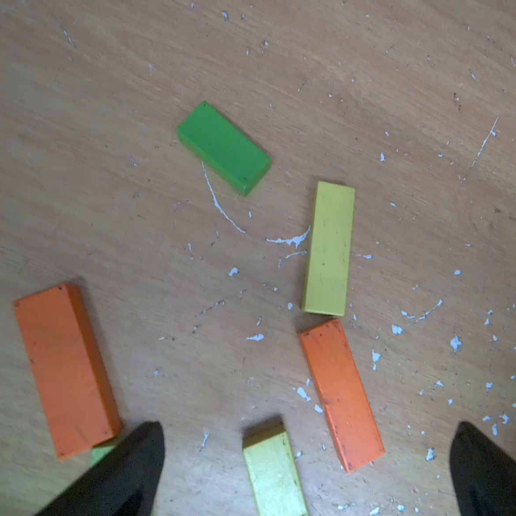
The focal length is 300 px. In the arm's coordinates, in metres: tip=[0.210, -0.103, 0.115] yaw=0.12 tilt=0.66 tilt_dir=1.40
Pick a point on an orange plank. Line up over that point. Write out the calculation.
Orange plank: at (341, 393)
Going straight down, the gripper lands at: (264, 375)
Error right in the image ≈ 0.048 m
Error up in the image ≈ -0.009 m
Image right, in the arm's axes = (cos(yaw), sin(yaw)) = (cos(0.12), sin(0.12)) = (0.993, 0.120)
Image up, in the arm's axes = (-sin(yaw), cos(yaw)) = (-0.120, 0.993)
Move = error right * image right + error up * image up = 0.048 * (0.993, 0.120) + (-0.009) * (-0.120, 0.993) = (0.049, -0.003) m
Goal = tip + move = (0.210, -0.103) + (0.049, -0.003) = (0.259, -0.106) m
Distance to move = sqrt(0.049^2 + (-0.003)^2) = 0.049 m
Lined up already (within 0.02 m)? 0.049 >= 0.02, so no
